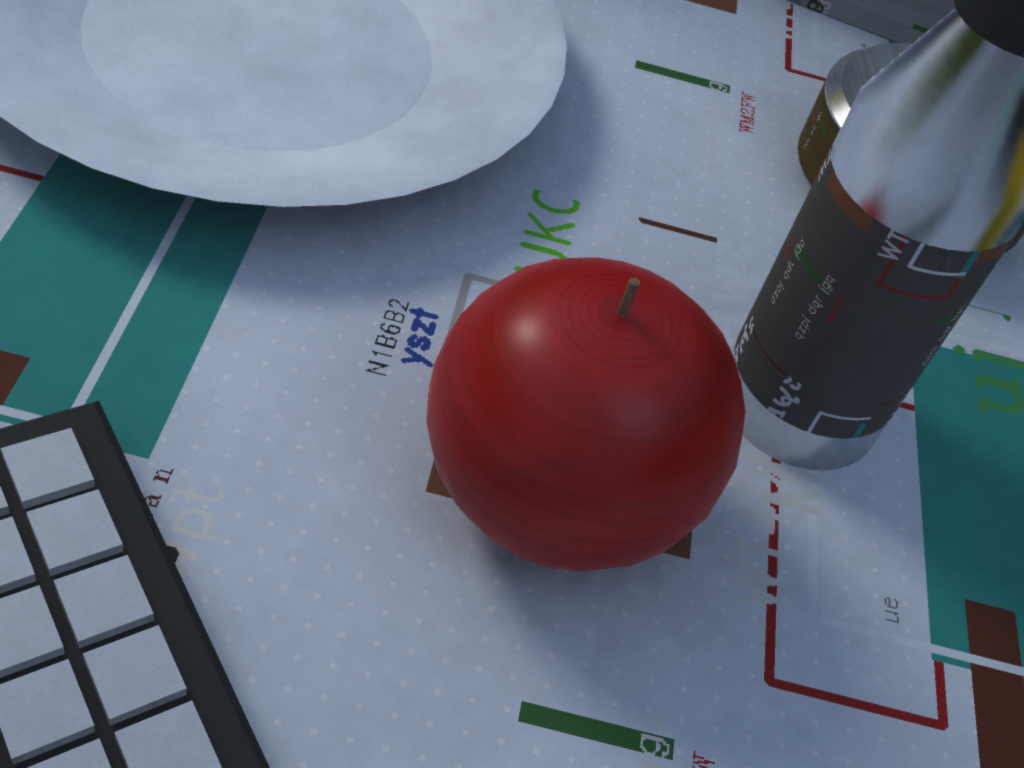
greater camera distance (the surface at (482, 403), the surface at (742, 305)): the surface at (742, 305)
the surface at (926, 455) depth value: 36.3 centimeters
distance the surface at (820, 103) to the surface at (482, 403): 21.4 centimeters
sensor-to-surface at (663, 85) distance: 45.9 centimeters
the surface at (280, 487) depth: 31.2 centimeters
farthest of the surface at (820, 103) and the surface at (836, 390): the surface at (820, 103)
